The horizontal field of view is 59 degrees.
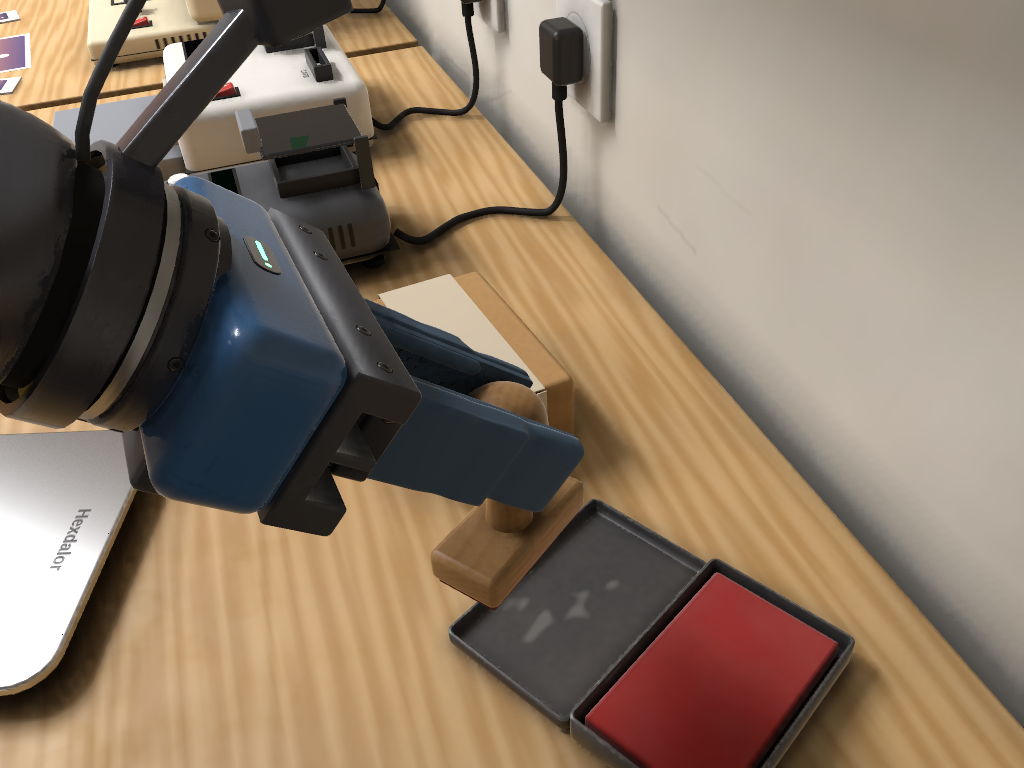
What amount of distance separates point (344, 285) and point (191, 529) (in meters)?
0.274

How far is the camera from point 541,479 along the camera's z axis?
291 millimetres

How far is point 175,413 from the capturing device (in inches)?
8.11

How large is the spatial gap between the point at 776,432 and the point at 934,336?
0.159m

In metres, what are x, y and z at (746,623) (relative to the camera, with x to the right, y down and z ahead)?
(0.104, 0.106, 0.398)

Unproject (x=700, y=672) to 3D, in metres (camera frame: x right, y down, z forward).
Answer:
(0.080, 0.122, 0.380)

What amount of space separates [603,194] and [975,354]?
1.239 ft

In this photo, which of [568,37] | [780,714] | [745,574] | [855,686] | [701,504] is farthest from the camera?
[568,37]

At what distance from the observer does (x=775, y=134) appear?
0.460 metres

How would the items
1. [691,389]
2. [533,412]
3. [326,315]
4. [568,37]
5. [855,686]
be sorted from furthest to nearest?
[568,37], [691,389], [855,686], [533,412], [326,315]

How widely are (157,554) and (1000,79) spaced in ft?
1.424

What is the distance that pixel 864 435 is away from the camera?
452 millimetres

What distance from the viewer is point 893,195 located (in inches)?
15.30

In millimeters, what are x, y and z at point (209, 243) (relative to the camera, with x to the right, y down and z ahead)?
(-71, -33, 211)

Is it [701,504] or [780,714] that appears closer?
[780,714]

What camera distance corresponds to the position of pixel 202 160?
2.564 feet

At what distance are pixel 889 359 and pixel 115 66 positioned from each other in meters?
0.987

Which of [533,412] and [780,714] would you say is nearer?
[533,412]

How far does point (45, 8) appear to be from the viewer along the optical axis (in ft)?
4.199

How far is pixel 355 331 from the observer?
0.231 meters

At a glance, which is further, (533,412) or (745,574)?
(745,574)

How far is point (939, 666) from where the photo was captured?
1.288ft

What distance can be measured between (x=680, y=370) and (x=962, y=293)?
0.706 ft
